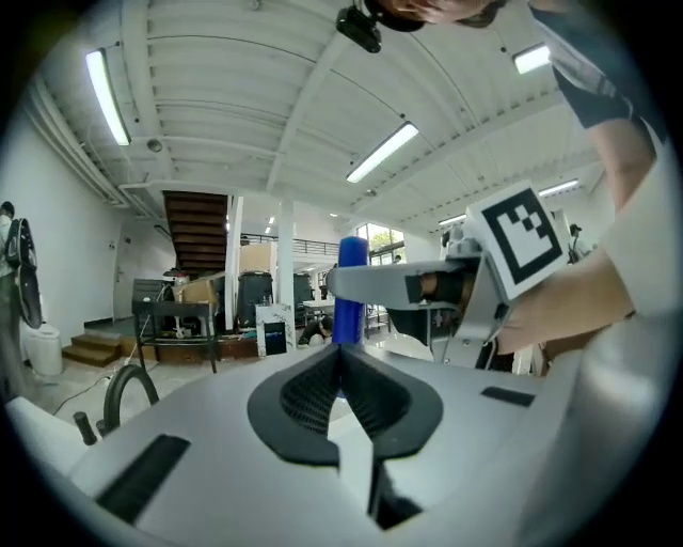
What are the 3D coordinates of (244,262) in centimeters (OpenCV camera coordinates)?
(-249.0, -17.8, 388.5)

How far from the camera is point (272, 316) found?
191.1 cm

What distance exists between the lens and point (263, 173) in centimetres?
225.6

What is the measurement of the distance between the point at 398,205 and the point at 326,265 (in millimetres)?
3498

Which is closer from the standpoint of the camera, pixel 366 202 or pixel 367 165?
pixel 367 165

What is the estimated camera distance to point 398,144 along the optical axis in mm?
1492

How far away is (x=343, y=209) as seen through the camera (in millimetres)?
3404

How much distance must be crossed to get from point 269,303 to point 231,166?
2.18 meters

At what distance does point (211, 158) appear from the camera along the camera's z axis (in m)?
1.68

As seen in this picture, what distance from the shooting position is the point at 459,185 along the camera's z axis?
2.62 metres

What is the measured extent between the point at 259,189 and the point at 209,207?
3.753 feet

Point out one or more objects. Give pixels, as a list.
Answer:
- bottle (348, 322)

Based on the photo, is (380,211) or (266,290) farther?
(380,211)

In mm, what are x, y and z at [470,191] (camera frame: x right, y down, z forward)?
(2861, -1699, 2771)

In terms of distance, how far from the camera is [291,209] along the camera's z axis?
8.986ft

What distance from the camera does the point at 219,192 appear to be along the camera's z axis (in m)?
2.18

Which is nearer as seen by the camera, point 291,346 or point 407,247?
point 291,346

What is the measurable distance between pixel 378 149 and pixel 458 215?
10.321 ft
